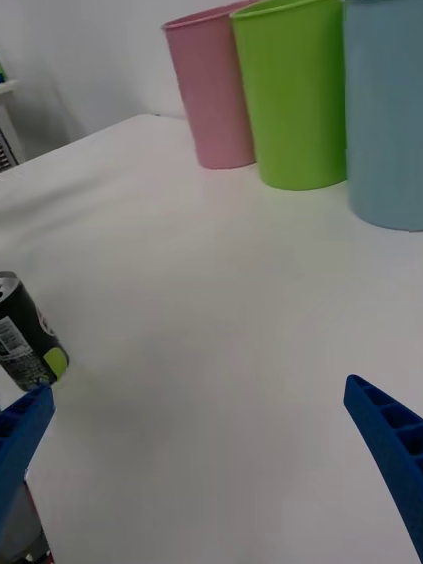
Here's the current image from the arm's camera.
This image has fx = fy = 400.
Estimate depth: the small aluminum can at [13, 332].
Answer: About 12.2 inches
Along the optical axis, what's the offset from the light blue bin at [397, 102] to the spot at [53, 203]?
Answer: About 13.9 inches
What's the camera's distance to the pink bin at [217, 83]?
Answer: About 23.0 inches
What depth does the camera see the spot at [98, 30] at?
Answer: About 42.6 inches
From the viewpoint of this shot, is the lime green cup at [296, 85] under 40 inches away?
Answer: Yes
Along the viewing direction, how far away is the spot at [150, 139]?
Answer: About 35.7 inches
